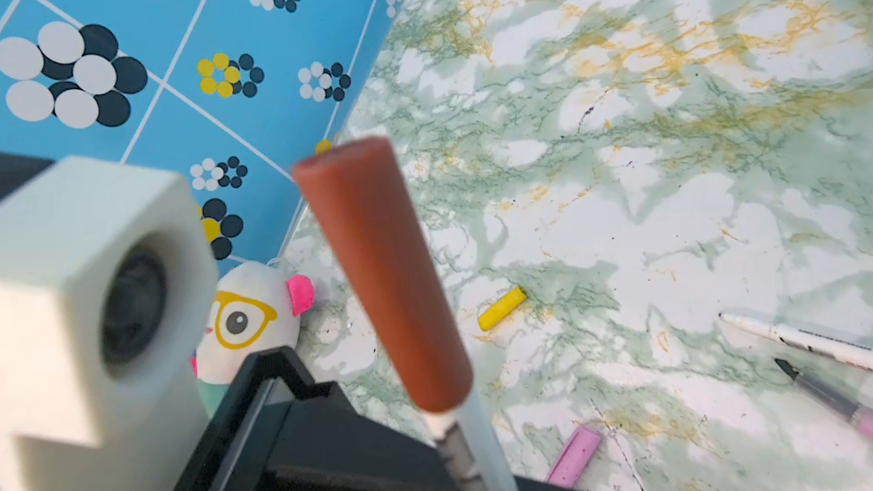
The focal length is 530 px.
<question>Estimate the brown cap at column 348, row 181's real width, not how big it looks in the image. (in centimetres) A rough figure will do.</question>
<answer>1 cm</answer>
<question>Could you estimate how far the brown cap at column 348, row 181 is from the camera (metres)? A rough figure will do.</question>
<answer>0.06 m</answer>
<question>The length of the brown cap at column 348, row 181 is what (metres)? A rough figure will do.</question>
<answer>0.04 m</answer>
